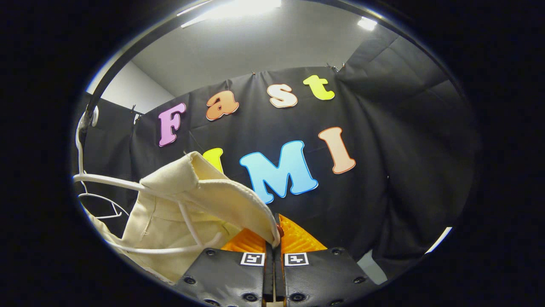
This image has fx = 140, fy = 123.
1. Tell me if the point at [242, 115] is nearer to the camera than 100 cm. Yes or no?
yes
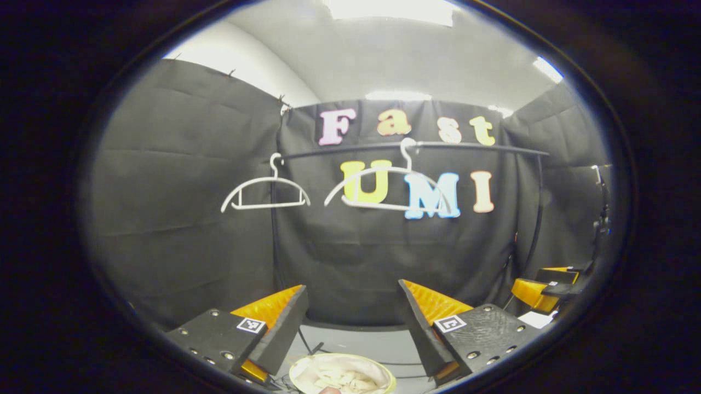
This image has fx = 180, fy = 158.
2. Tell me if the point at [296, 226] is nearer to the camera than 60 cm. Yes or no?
no
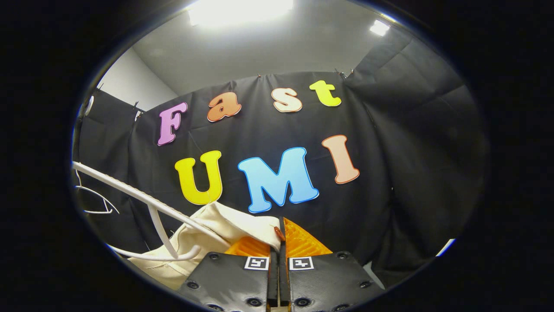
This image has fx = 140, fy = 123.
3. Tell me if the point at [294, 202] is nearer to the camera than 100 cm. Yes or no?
yes
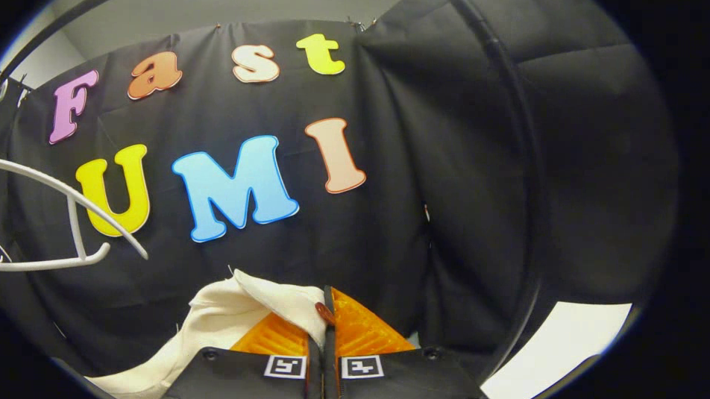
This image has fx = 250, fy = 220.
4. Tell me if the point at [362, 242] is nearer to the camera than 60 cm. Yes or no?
no
